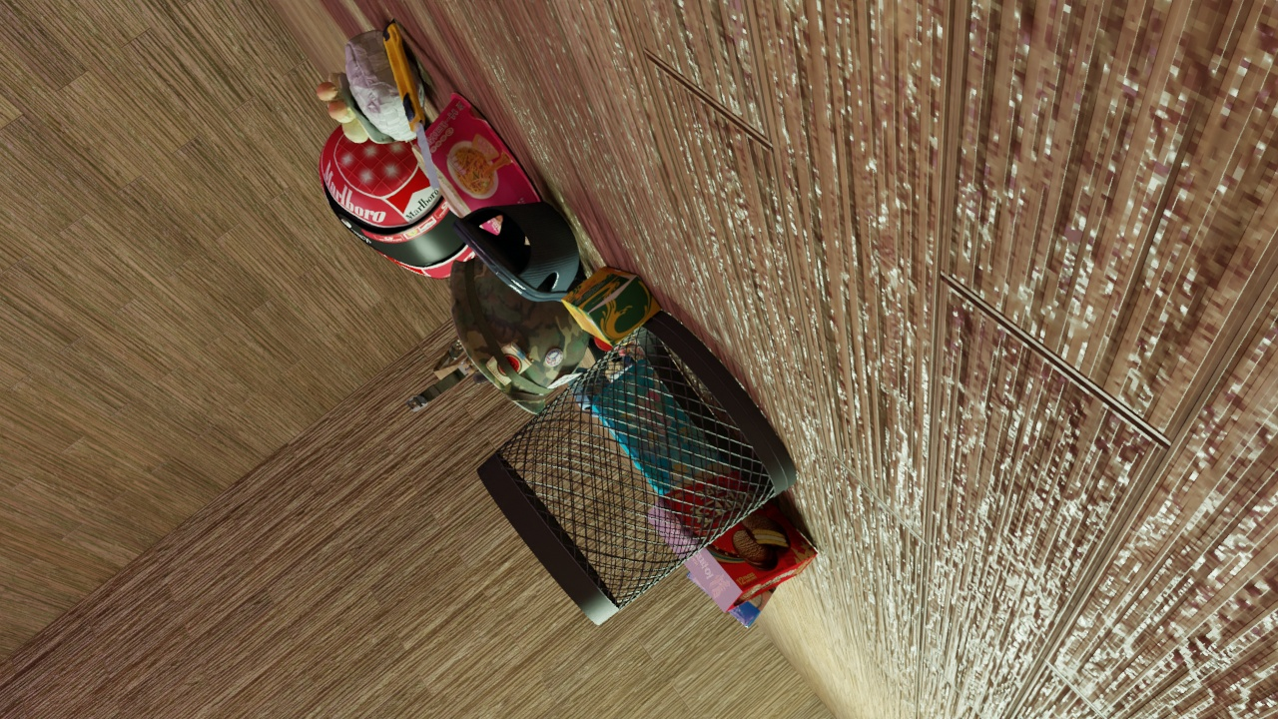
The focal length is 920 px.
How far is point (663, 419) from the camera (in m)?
1.119
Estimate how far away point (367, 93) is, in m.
1.084
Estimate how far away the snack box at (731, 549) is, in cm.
101.3
